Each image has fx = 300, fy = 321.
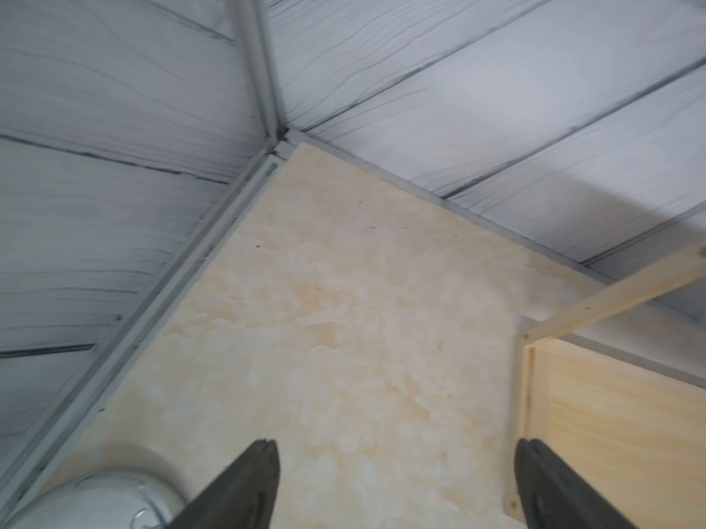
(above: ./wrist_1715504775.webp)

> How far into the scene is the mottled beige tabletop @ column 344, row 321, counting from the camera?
13.3 inches.
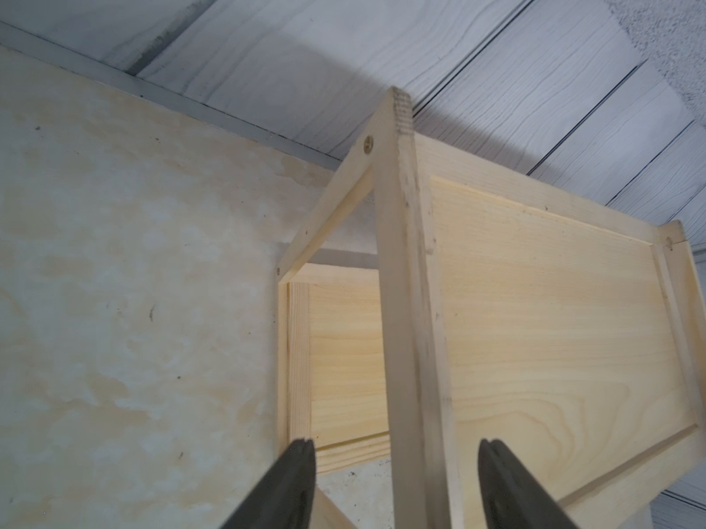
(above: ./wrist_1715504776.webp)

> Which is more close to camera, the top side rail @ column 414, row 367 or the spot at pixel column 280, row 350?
The top side rail @ column 414, row 367.
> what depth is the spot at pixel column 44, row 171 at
10.1 inches.
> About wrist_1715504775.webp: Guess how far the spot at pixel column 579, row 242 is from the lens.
14.1 inches.
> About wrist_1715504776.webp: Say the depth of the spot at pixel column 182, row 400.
9.8 inches.
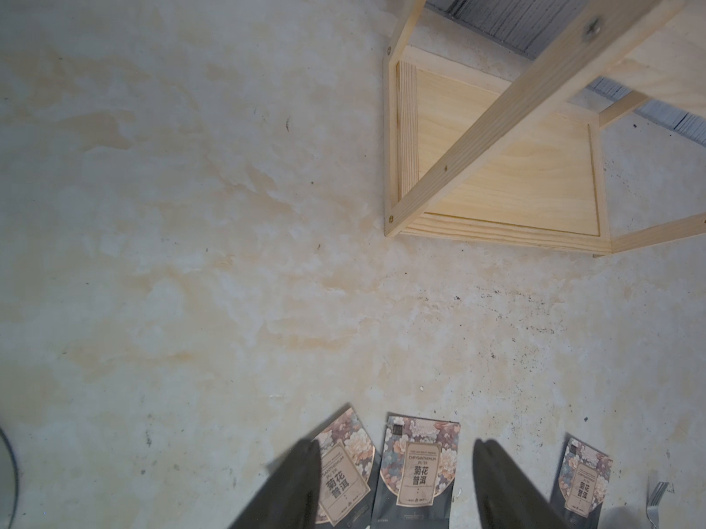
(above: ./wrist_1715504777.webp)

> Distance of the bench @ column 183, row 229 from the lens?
9.7 inches.
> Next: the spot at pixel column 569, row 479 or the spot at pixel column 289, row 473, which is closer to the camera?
The spot at pixel column 289, row 473.
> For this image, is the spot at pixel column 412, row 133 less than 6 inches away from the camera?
No.
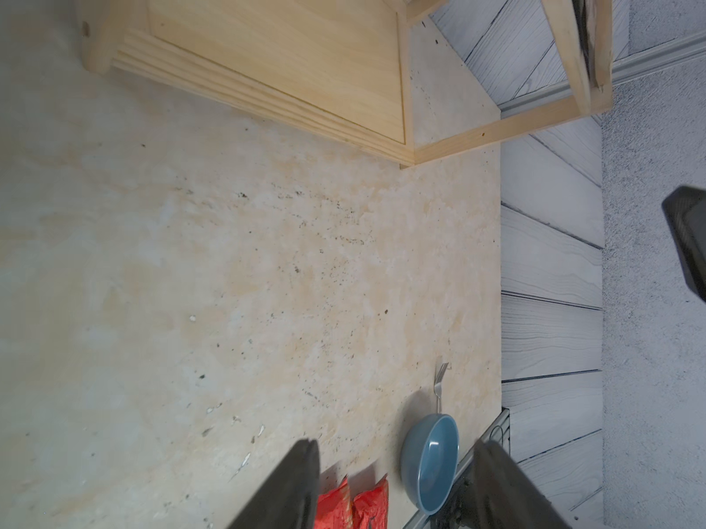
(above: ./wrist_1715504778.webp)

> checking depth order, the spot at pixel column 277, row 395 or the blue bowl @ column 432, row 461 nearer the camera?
The spot at pixel column 277, row 395.
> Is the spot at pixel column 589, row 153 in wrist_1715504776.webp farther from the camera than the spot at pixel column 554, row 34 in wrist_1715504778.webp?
Yes.
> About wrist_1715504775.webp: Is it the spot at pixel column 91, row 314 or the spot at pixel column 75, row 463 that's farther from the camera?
The spot at pixel column 91, row 314.
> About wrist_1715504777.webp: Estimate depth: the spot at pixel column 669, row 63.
3.7 inches.
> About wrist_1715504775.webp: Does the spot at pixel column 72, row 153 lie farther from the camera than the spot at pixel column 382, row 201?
No.
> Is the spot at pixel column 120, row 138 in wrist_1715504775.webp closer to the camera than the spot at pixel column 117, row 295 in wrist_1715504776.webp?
No.
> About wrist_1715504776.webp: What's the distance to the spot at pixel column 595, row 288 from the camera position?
6.6 inches.
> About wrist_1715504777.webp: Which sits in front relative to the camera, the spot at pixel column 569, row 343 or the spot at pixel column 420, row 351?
The spot at pixel column 420, row 351.
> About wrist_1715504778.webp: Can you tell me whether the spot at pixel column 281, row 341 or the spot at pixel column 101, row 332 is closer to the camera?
The spot at pixel column 101, row 332.
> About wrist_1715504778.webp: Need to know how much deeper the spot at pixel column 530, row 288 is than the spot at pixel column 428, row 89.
8.5 inches.
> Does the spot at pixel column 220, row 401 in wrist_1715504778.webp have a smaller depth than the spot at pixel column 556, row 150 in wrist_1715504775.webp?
Yes.
